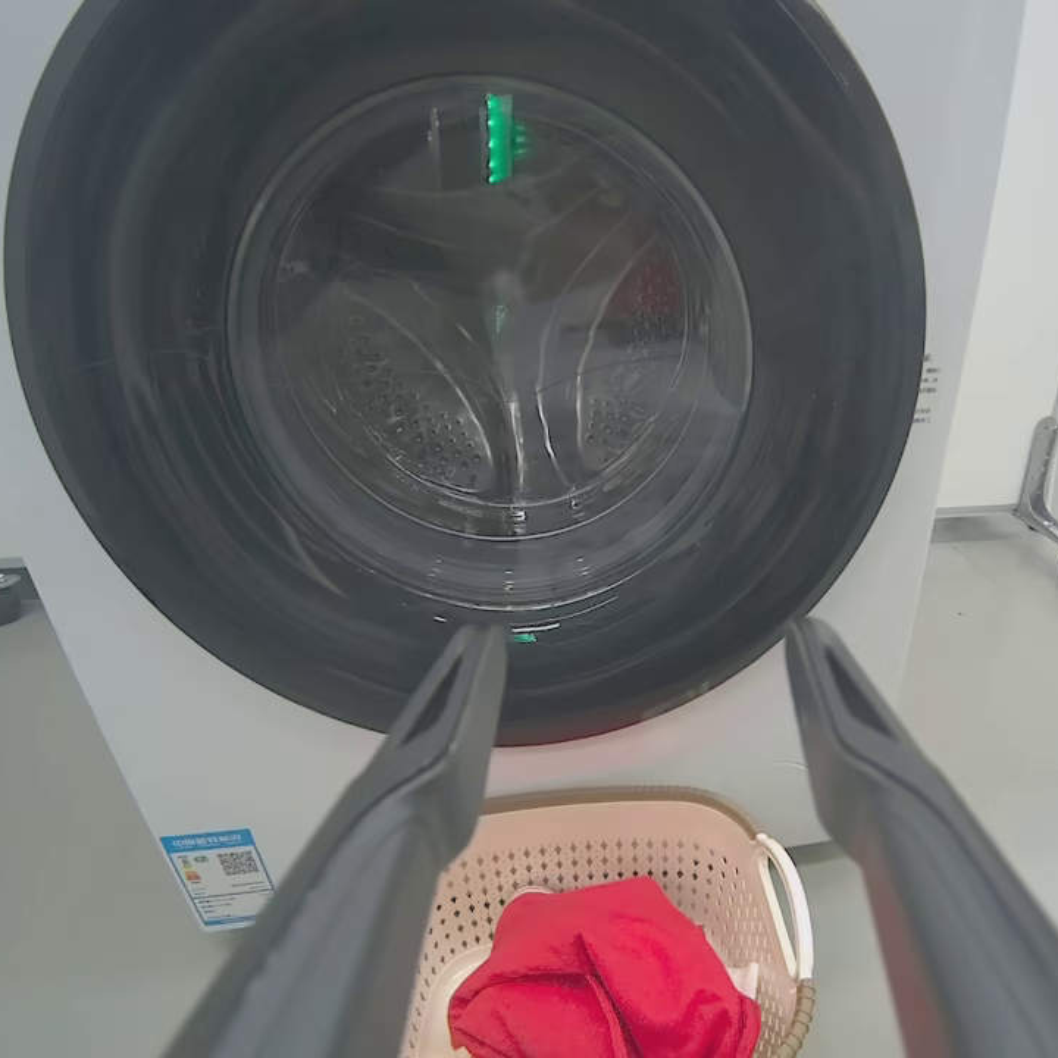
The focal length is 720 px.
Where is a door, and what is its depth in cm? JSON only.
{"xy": [487, 340], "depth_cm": 41.7}
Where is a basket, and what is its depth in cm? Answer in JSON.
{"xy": [604, 825], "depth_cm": 50.8}
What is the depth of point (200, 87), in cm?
29.6
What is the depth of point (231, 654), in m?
0.392
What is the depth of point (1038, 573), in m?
1.076
